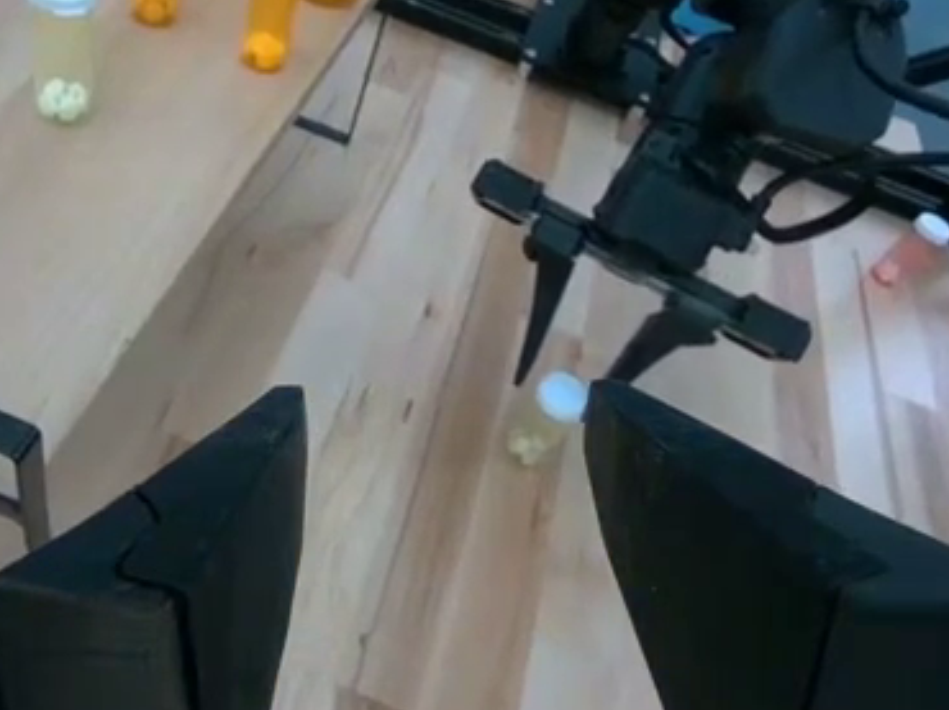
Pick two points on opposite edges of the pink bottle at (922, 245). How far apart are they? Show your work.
True span ≈ 6.5 cm
Edges: (885, 286), (945, 222)
Span in the image = √((945 − 885)² + (286 − 222)²) = 88 px
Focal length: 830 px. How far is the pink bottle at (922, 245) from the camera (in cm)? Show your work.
Depth = focal length × true span ÷ span in the image = 830 × 6.5 ÷ 88 = 61.3 cm
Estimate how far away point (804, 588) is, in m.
0.061
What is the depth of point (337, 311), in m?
0.513
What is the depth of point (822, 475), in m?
0.520
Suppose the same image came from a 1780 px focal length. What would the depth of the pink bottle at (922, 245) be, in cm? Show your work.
Depth = focal length × true span ÷ span in the image = 1780 × 6.5 ÷ 88 = 131.5 cm
